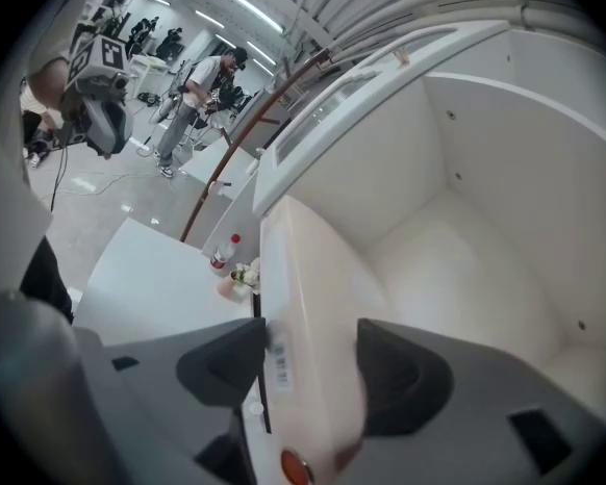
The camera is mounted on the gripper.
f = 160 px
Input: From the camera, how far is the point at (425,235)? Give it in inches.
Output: 10 in.
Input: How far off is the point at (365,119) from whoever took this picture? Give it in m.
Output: 0.15 m.
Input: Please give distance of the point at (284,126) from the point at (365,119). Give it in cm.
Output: 242 cm.
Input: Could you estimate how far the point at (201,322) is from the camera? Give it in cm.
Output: 49 cm.
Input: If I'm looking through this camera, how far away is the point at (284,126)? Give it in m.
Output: 1.98 m.
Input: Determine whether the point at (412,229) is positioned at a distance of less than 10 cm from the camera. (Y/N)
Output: N.
